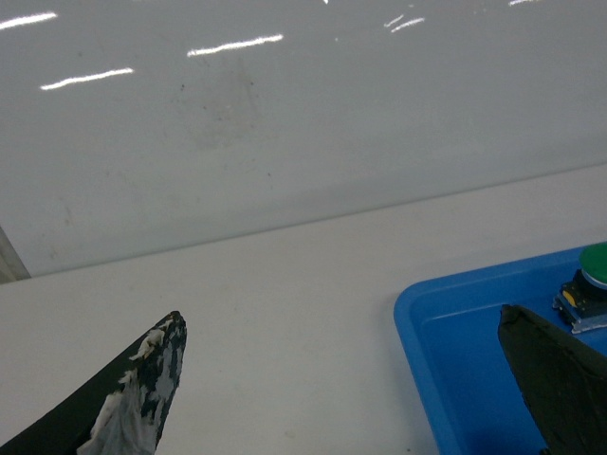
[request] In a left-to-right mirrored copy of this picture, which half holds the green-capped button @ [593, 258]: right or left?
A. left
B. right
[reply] A
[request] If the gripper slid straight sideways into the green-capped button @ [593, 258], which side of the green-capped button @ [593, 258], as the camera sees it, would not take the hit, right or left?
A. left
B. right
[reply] B
